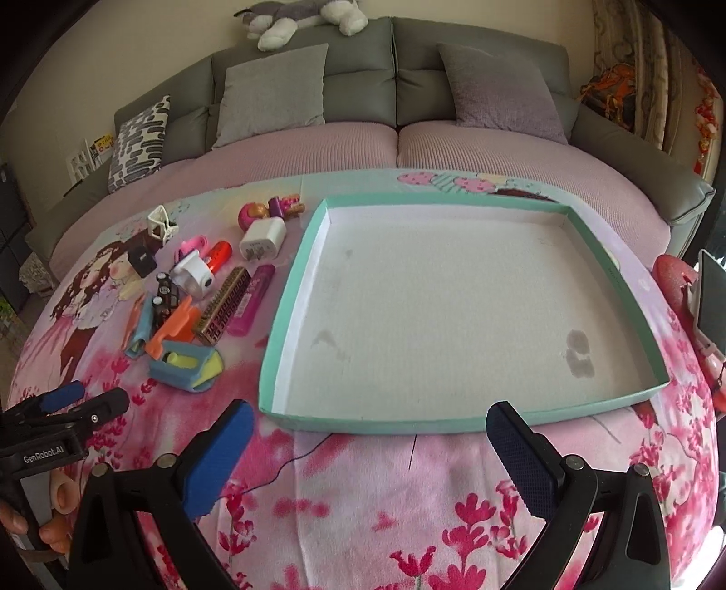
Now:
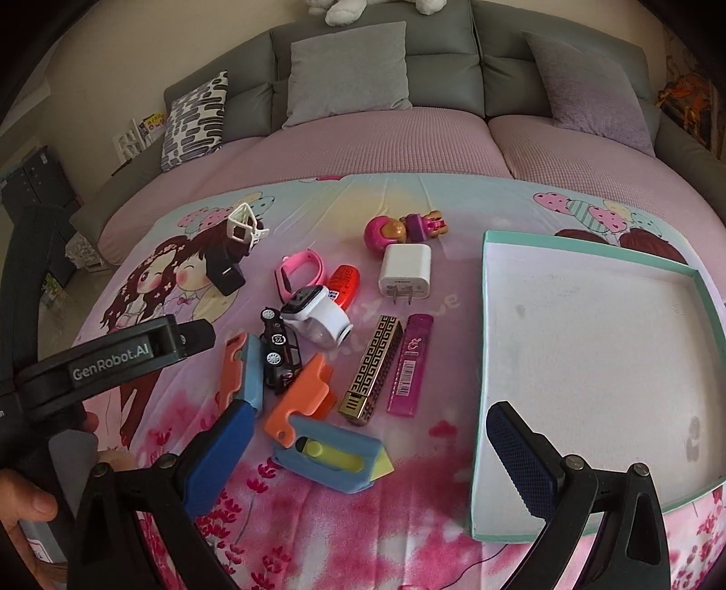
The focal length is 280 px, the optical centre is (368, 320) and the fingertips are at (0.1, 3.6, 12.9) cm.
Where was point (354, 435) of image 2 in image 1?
[199, 346]
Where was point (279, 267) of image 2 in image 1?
[178, 249]
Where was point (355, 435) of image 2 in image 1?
[200, 346]
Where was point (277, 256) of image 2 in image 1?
[179, 243]
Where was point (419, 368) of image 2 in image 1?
[256, 300]
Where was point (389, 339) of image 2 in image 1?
[234, 281]
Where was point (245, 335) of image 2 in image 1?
[145, 294]
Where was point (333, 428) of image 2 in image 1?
[187, 344]
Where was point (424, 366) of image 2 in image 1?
[262, 299]
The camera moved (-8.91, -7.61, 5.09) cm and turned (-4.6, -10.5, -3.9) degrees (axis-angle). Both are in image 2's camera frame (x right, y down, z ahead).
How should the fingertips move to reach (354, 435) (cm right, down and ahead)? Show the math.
Same point in image 1: (199, 346)
Lens distortion: large, but it has little effect on this depth
Corrected for the turn = (199, 346) rotated by (4.6, 10.5, 3.9) degrees = (262, 313)
Disparity in y = 313 − 435 = -122 px
Pixels from centre = 313 − 320 = -7 px
Depth = (focal length × move down − pixels from centre × move ahead) / disparity = (280 × (-7.61) − (-7) × 5.09) / (-122) = (-2130.8 − (-35.63)) / (-122) = -2095.17 / (-122) = 17.2 cm
Right of the camera ≈ -0.9 cm
Down from the camera ≈ 7.5 cm
Offset = (right, down, depth) − fingertips = (-0.9, 7.5, 17.2) − (0.1, 3.6, 12.9) = (-1.0, 3.9, 4.3) cm
Between the fingers? no
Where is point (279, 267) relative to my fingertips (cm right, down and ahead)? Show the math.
Same point in image 1: (178, 249)
Lens distortion: too large to triangulate
Estimated depth ≈ 26.3 cm
Right of the camera ≈ -8.7 cm
Down from the camera ≈ -5.2 cm
Offset = (right, down, depth) − fingertips = (-8.7, -5.2, 26.3) − (0.1, 3.6, 12.9) = (-8.8, -8.8, 13.4) cm
Between the fingers? no
